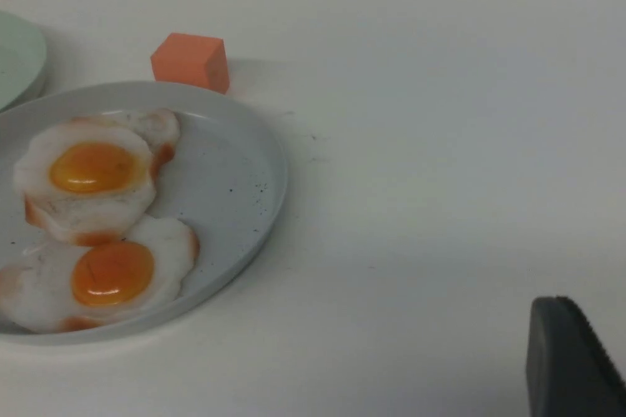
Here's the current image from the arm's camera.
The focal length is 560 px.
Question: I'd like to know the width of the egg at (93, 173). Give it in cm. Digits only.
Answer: 7.4

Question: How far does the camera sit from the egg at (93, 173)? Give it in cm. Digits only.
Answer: 30.2

